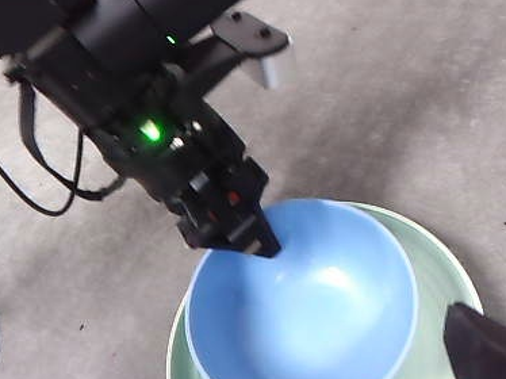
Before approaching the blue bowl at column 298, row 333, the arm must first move 4.9 cm right and 16.1 cm down.
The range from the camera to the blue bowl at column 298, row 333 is 38.8 cm.
